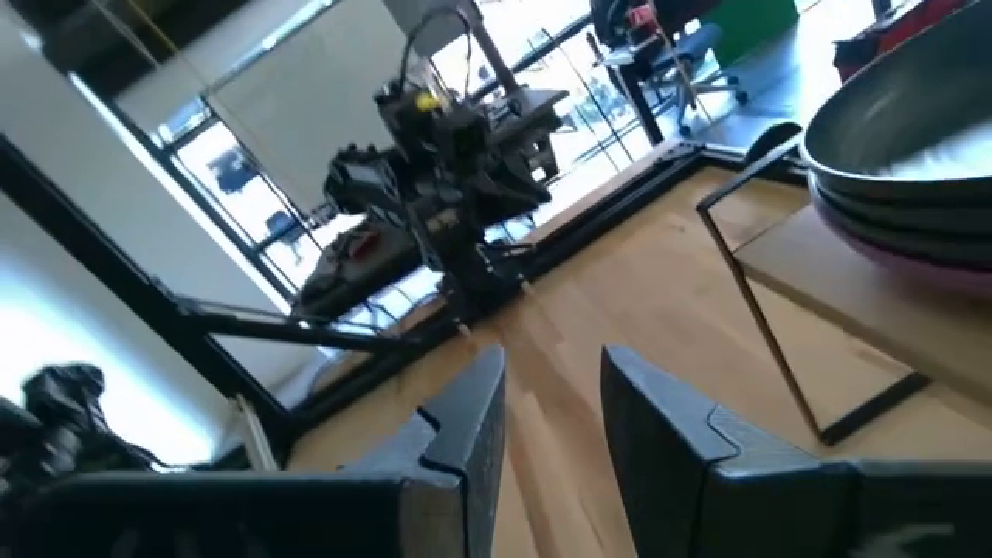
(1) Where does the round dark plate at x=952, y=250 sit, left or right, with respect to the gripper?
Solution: right
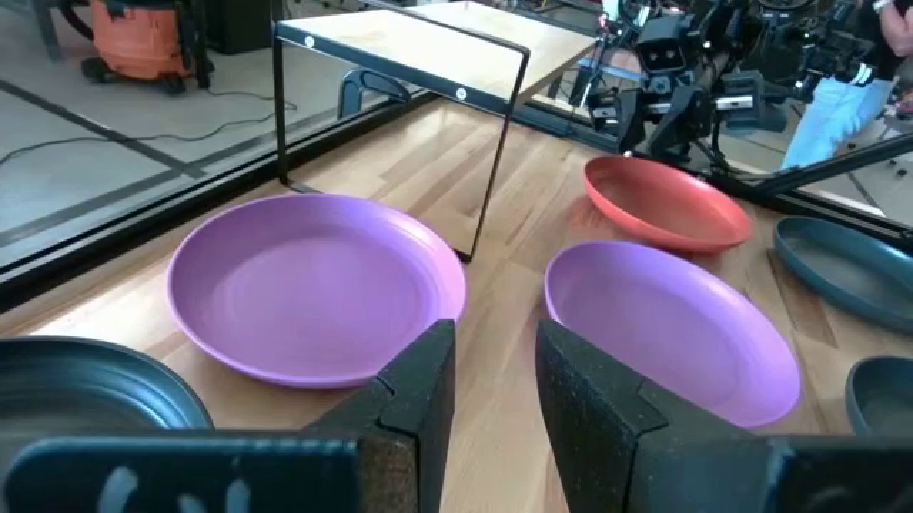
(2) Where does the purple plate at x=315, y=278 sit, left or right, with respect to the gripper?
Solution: left
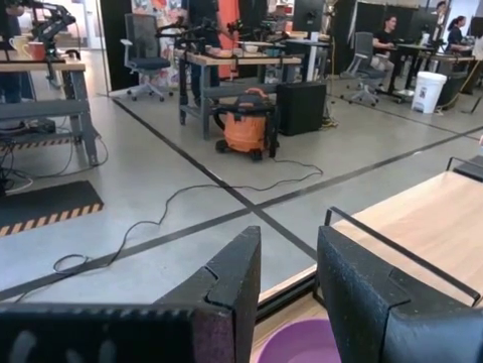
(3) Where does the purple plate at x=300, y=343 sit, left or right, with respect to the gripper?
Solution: right
